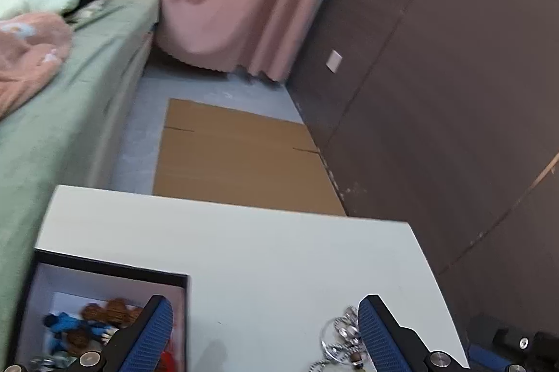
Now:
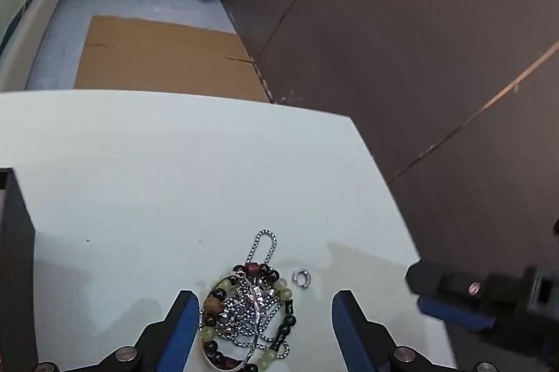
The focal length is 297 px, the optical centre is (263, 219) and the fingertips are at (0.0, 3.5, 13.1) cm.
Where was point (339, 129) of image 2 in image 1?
[400, 237]
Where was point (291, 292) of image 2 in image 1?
[362, 361]
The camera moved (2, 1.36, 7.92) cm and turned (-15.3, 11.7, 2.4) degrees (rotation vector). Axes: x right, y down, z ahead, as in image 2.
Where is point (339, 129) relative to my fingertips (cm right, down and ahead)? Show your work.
Match in image 1: (400, 237)
Lens distortion: too large to triangulate
Depth ≈ 30.3 cm
Right of the camera ≈ 8.2 cm
Down from the camera ≈ -9.7 cm
From the fingertips = (right, down, depth) − fingertips = (8.2, -9.7, 30.3) − (0.0, 3.5, 13.1) = (8.2, -13.2, 17.2) cm
Is that point where the fingertips would close? no
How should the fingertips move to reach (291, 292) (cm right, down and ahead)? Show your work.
Match in image 1: (362, 361)
Lens distortion: too large to triangulate
Depth ≈ 18.4 cm
Right of the camera = (x − centre x) × depth ÷ focal length = (291 − 263) × 18.4 ÷ 297 = 1.7 cm
Down from the camera = (y − centre y) × depth ÷ focal length = (292 − 219) × 18.4 ÷ 297 = 4.5 cm
From the fingertips = (right, down, depth) − fingertips = (1.7, 4.5, 18.4) − (0.0, 3.5, 13.1) = (1.7, 1.0, 5.3) cm
Is that point where the fingertips would close? no
